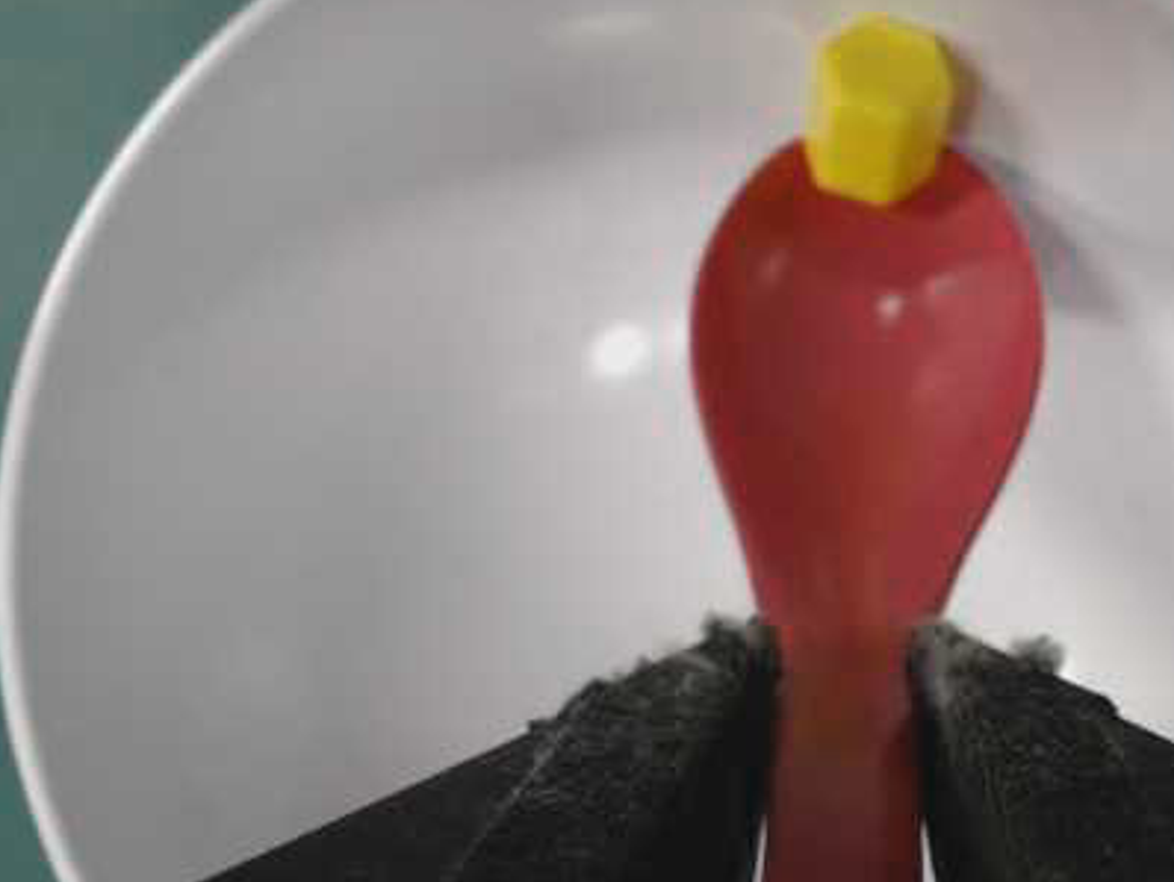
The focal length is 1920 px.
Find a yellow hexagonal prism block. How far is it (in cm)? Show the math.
Location: (883, 84)
Endpoints: (869, 201), (891, 19)
Size in the image = √((891 - 869)² + (201 - 19)²) = 183 px
True size ≈ 2.0 cm
Distance = focal length × true size / size in the image = 1920 × 2.0 / 183 = 21.0 cm
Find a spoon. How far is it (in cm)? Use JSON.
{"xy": [865, 340], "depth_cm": 19.1}
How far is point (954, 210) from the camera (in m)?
0.204
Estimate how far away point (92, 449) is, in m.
0.213
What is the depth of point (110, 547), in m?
0.217
